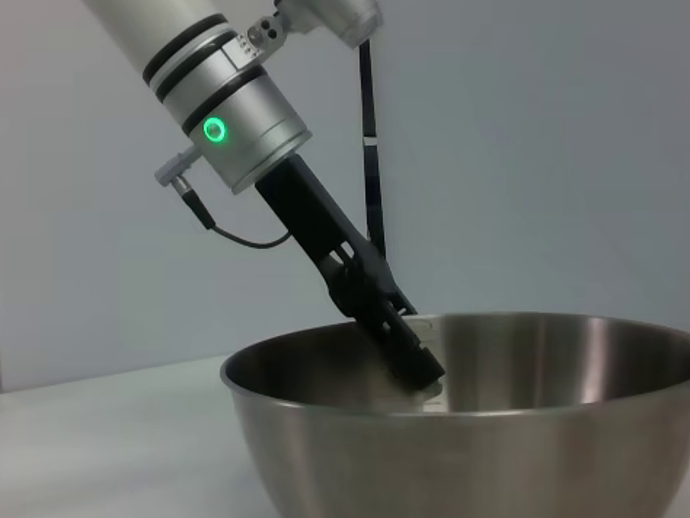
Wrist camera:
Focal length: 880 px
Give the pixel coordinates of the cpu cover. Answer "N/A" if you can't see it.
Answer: N/A
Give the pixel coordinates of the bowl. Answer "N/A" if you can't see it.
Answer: (482, 498)
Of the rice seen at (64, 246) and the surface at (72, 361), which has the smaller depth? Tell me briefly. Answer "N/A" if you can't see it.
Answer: N/A
